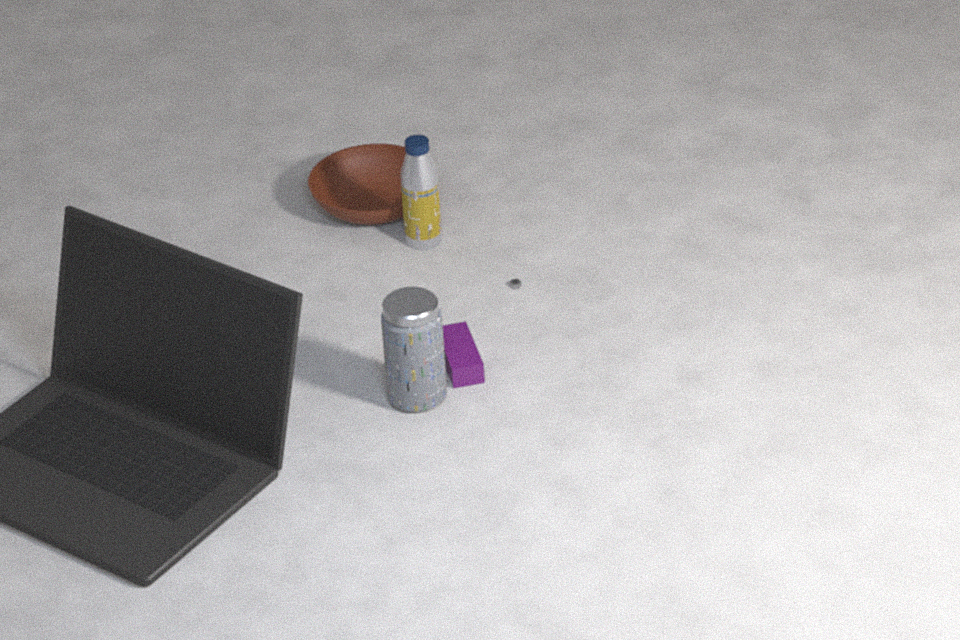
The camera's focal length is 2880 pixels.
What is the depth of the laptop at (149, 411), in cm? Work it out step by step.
True size ≈ 36.9 cm
Edge pixels: (101, 567), (199, 254)
Size in pixels = sqrt((199 - 101)^2 + (567 - 254)^2) = 328 px
Depth = focal length * true size / size in pixels = 2880 * 36.9 / 328 = 324.0 cm
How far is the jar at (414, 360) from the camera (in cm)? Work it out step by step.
True size ≈ 14.4 cm
Edge pixels: (409, 287), (418, 411)
Size in pixels = sqrt((418 - 409)^2 + (411 - 287)^2) = 124 px
Depth = focal length * true size / size in pixels = 2880 * 14.4 / 124 = 334.5 cm
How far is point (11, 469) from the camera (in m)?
3.228
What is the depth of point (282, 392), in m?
3.176
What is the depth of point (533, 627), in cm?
298.7
